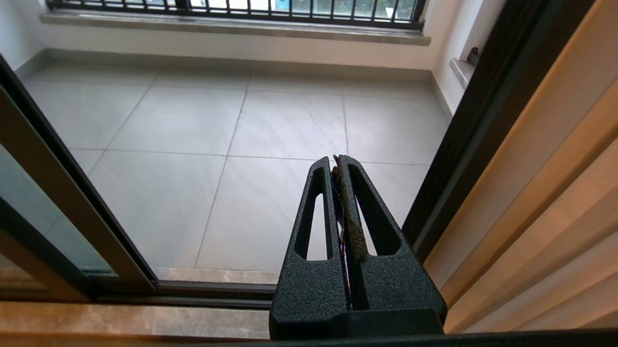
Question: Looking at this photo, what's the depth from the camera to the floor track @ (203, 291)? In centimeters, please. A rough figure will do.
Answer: around 103 centimeters

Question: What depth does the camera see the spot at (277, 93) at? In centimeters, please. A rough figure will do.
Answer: around 186 centimeters

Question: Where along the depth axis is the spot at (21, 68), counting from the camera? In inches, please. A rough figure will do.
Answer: around 70 inches

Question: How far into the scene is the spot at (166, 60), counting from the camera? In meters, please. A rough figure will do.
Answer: around 1.97 meters

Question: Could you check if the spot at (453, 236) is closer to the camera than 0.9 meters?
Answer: yes

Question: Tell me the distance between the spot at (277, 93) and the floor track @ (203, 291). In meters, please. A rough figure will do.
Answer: around 1.22 meters

